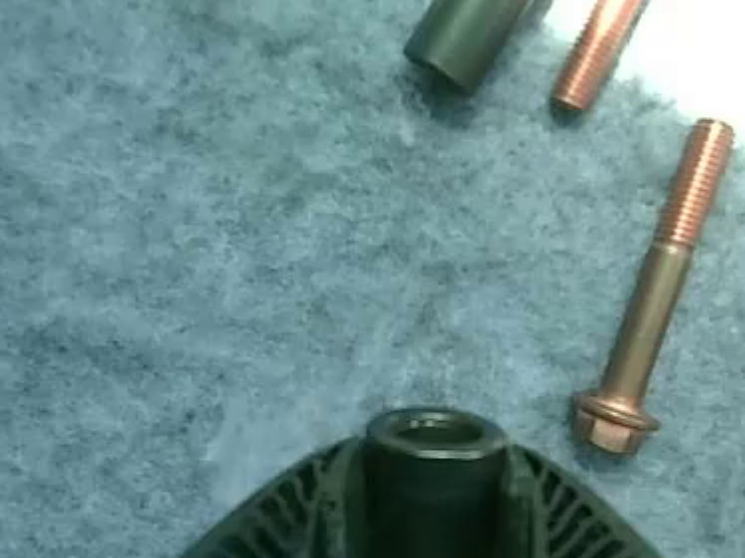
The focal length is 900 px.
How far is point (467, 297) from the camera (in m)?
0.201
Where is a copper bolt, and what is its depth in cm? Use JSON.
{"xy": [610, 419], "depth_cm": 19.0}
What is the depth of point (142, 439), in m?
0.206
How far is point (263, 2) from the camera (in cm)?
19.5
